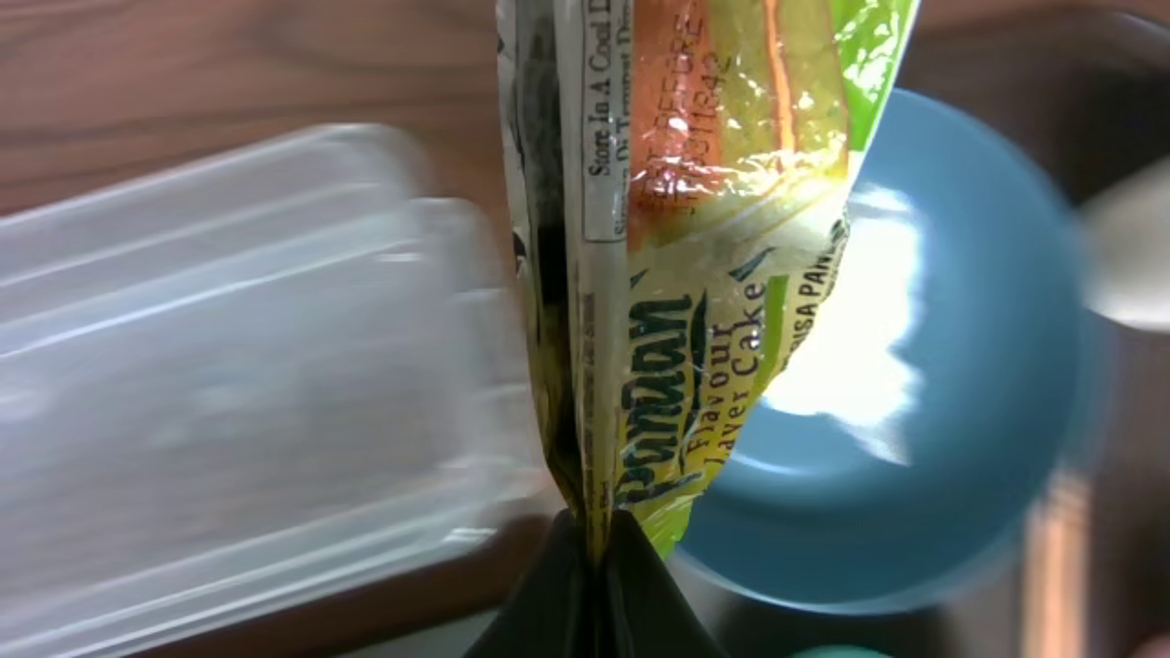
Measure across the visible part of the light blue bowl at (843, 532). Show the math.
True span ~ 18.3 cm
Edge pixels: (828, 611), (1038, 174)
Span in the image = sqrt((1038 - 828)**2 + (611 - 174)**2) = 485 px
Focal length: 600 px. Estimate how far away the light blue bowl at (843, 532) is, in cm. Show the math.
Depth = focal length * true span / span in the image = 600 * 18.3 / 485 = 22.6 cm
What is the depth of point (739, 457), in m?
0.27
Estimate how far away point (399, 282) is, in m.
0.28
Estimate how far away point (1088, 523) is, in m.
0.26
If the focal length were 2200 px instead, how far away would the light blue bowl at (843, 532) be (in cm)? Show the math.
Depth = focal length * true span / span in the image = 2200 * 18.3 / 485 = 83.0 cm
